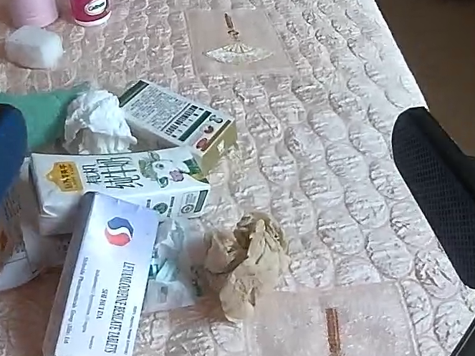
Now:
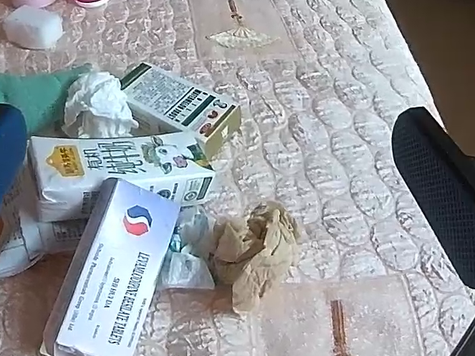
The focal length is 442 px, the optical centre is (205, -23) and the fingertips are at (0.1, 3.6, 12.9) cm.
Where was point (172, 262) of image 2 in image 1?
[158, 272]
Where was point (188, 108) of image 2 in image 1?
[185, 123]
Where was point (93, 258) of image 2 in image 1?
[80, 271]
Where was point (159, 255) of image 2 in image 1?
[144, 265]
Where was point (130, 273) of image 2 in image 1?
[118, 284]
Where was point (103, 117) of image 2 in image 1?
[102, 133]
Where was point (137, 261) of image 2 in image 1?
[123, 271]
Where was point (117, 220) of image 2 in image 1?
[99, 233]
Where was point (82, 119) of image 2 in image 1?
[82, 136]
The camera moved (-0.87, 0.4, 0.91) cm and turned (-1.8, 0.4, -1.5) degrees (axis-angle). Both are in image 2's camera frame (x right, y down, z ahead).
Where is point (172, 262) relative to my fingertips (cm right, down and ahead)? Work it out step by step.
In image 1: (158, 272)
Lens distortion: too large to triangulate
Depth by eye ~ 23.4 cm
Right of the camera ~ -2.1 cm
Down from the camera ~ 17.8 cm
From the fingertips = (right, down, depth) - fingertips = (-2.1, 17.8, 23.4) - (0.1, 3.6, 12.9) = (-2.2, 14.2, 10.5) cm
Would the fingertips close on that exact spot? no
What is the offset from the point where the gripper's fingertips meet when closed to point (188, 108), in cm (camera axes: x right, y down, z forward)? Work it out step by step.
In image 1: (185, 123)
Lens distortion: small
With the camera's turn undone = (185, 123) rotated by (1.8, -0.4, 1.5) degrees = (179, 107)
Disparity in x = 179 - 188 = -9 px, too small to triangulate
Depth by eye ~ 34.4 cm
Right of the camera ~ -1.3 cm
Down from the camera ~ 10.5 cm
From the fingertips = (right, down, depth) - fingertips = (-1.3, 10.5, 34.4) - (0.1, 3.6, 12.9) = (-1.4, 6.9, 21.5) cm
Would the fingertips close on that exact spot? no
